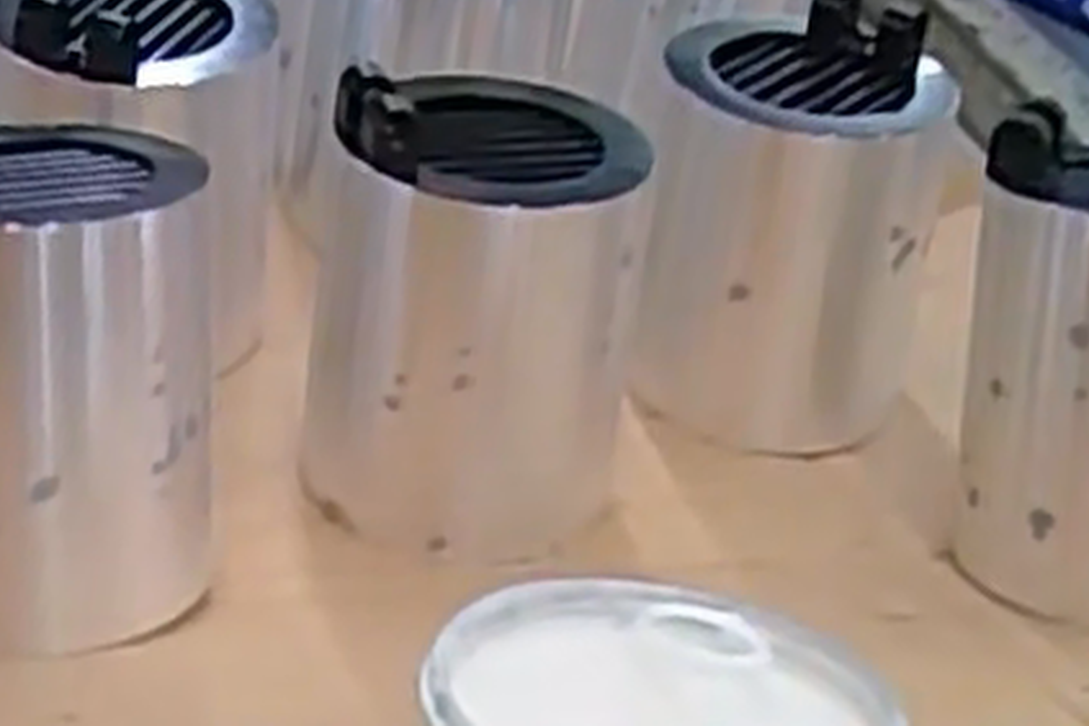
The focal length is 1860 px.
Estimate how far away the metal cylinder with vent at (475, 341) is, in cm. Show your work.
Opposite edges: (475, 77), (475, 558)
True size ≈ 13.4 cm
Apparent size = 558 − 77 = 481 px
Depth = focal length × true size ÷ apparent size = 1860 × 13.4 ÷ 481 = 51.8 cm
